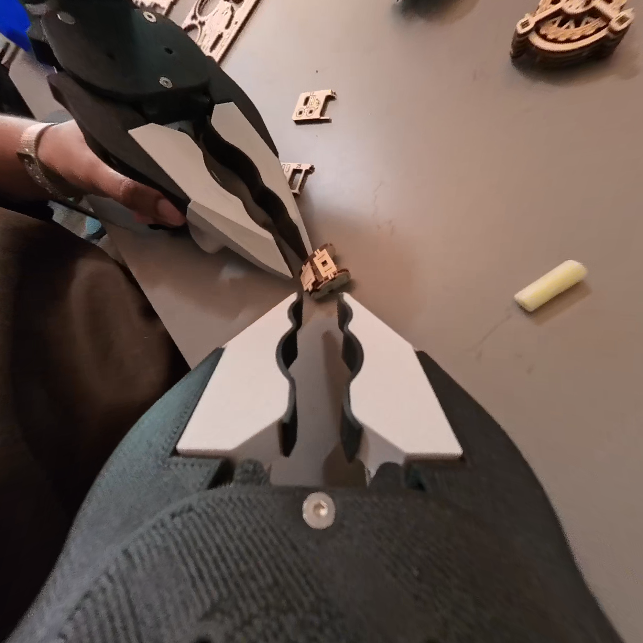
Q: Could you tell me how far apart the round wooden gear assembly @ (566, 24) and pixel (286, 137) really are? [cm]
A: about 16.1 centimeters
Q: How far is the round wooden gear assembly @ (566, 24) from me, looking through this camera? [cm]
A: about 12.8 centimeters
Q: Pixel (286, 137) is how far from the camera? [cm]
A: about 20.7 centimeters
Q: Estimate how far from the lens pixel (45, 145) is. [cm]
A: about 17.1 centimeters
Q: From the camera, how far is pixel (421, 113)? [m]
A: about 0.165 meters
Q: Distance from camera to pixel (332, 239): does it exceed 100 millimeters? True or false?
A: true
